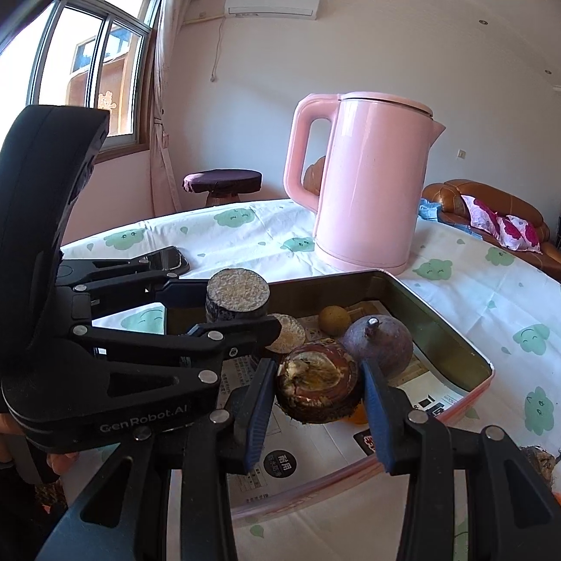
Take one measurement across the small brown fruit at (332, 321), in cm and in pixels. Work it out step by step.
True size ≈ 2.6 cm
Endpoints: (323, 332), (343, 308)
Apparent size = √((343 - 323)² + (332 - 308)²) = 31 px
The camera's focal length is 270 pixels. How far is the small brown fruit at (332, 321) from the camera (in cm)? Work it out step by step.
Distance from the camera = focal length · true size / apparent size = 270 · 2.6 / 31 = 22.6 cm
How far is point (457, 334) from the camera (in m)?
0.181
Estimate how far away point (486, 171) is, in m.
2.325
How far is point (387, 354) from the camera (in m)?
0.167
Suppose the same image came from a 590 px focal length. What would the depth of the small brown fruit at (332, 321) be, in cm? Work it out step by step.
Distance from the camera = focal length · true size / apparent size = 590 · 2.6 / 31 = 49.5 cm
